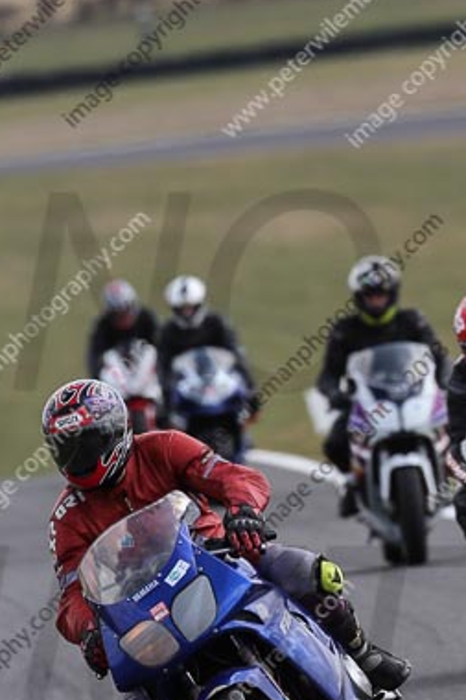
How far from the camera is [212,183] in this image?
43835 mm

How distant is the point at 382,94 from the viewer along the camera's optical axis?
5234cm

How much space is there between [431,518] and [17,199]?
102ft

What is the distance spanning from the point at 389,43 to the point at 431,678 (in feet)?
159

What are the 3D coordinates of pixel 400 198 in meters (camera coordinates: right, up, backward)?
(2.82, 2.56, -38.91)

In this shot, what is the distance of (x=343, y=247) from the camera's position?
35.8m

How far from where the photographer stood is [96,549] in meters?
7.69

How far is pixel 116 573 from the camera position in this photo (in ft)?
25.0

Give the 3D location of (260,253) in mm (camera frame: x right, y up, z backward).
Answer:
(431, 1508, -36035)

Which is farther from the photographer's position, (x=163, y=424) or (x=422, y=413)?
(x=163, y=424)

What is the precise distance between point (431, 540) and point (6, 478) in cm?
978

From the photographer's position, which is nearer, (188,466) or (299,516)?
(188,466)

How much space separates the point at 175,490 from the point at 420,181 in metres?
32.6

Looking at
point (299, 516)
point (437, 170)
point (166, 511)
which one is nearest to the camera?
point (166, 511)

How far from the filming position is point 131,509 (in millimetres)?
8248

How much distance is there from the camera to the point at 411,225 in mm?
36156

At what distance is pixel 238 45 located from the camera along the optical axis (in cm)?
6724

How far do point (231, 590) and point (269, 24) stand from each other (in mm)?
69603

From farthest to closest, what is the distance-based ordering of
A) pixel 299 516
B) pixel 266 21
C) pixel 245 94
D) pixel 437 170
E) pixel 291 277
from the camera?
pixel 266 21 → pixel 245 94 → pixel 437 170 → pixel 291 277 → pixel 299 516

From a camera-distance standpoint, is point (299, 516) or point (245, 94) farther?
point (245, 94)

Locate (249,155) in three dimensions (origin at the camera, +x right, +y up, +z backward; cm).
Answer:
(34, 393, -4675)

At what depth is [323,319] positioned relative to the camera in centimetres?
3014

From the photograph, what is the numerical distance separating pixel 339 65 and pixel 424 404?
1746 inches
